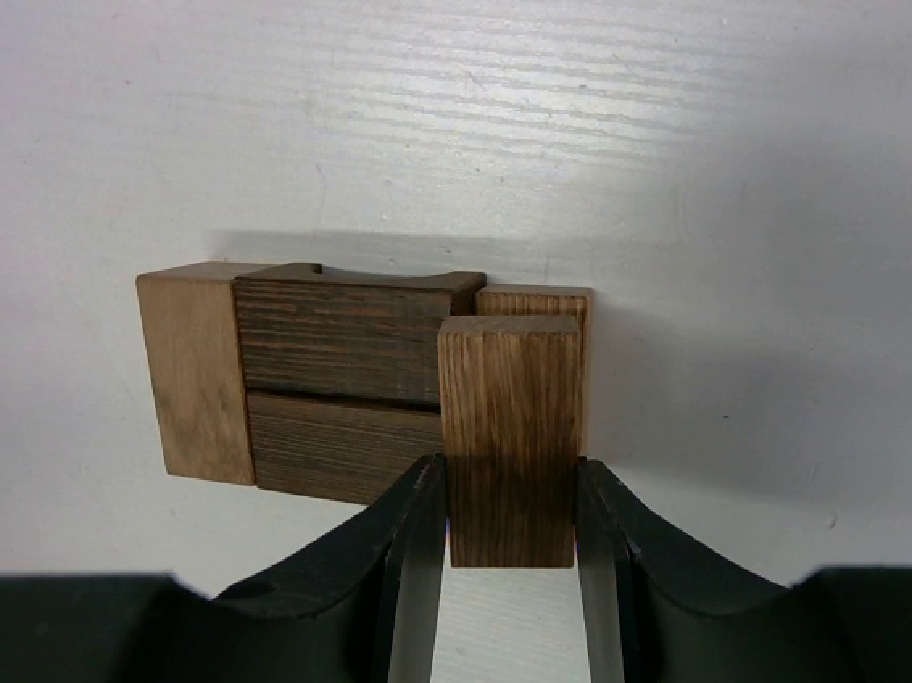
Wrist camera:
| real length of the upright brown block | 60 mm |
| larger camera distance the upright brown block or the wood block tower | The wood block tower |
| the upright brown block at x=513, y=421 → the wood block tower at x=331, y=387 length | 53 mm |
